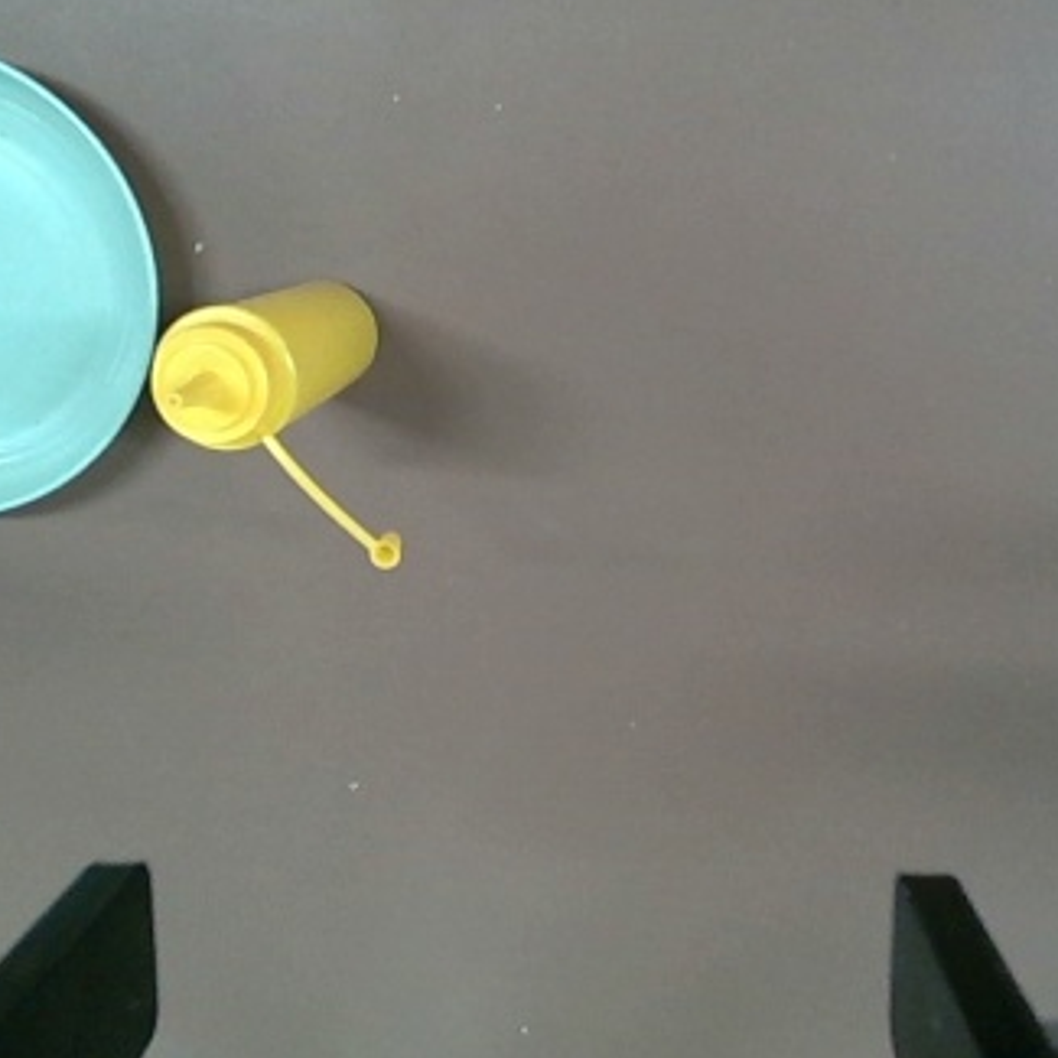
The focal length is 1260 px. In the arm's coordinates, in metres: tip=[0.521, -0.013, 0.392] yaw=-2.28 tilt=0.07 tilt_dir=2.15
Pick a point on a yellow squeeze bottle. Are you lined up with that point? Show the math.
Yellow squeeze bottle: at (268, 366)
Going straight down, the gripper lands at: (600, 414)
Offset right in the image ~ -0.101 m
Offset up in the image ~ 0.041 m
Image right, in the arm's axes = (cos(yaw), sin(yaw)) = (cos(-2.28), sin(-2.28)) = (-0.651, -0.759)
Image up, in the arm's axes = (-sin(yaw), cos(yaw)) = (0.759, -0.651)
Move = offset right * image right + offset up * image up = -0.101 * (-0.651, -0.759) + 0.041 * (0.759, -0.651) = (0.097, 0.050) m
New position = tip + move = (0.521, -0.013) + (0.097, 0.050) = (0.618, 0.037) m
Length of the move = sqrt(0.097**2 + 0.050**2) = 0.109 m
Lined up (within 0.02 m)? 0.109 >= 0.02, so no
